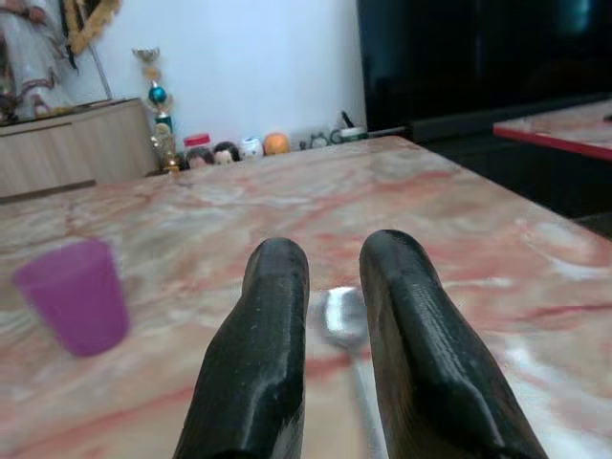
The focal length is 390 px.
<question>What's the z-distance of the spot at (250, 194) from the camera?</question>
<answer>Around 69.0 centimetres.</answer>
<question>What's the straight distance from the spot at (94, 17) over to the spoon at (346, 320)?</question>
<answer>Around 158.7 centimetres.</answer>
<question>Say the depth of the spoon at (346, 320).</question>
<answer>Around 30.1 centimetres.</answer>
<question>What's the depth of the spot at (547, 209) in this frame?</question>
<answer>Around 45.7 centimetres.</answer>
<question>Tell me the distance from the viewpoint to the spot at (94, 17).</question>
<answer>Around 138.2 centimetres.</answer>
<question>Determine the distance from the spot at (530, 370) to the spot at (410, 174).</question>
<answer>Around 46.2 centimetres.</answer>
